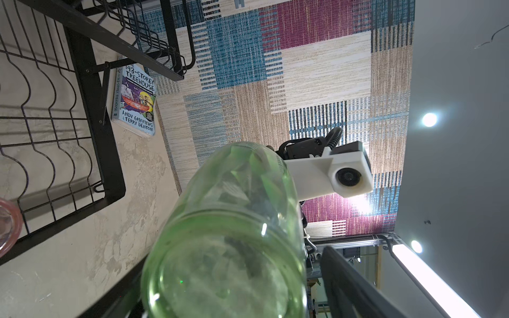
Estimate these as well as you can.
Question: Work out how far the gripper fingertips are from the dish rack seen at x=61, y=168. (in millimeters) Roughly is fine.
Answer: 409

